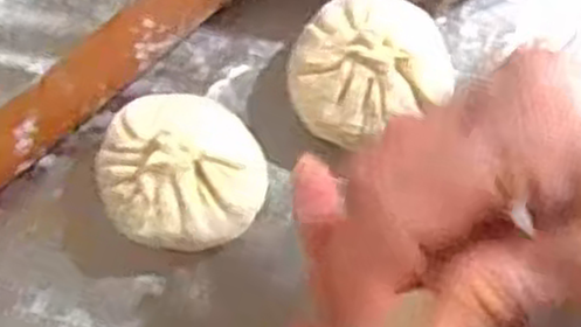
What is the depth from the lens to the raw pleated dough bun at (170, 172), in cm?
38.4
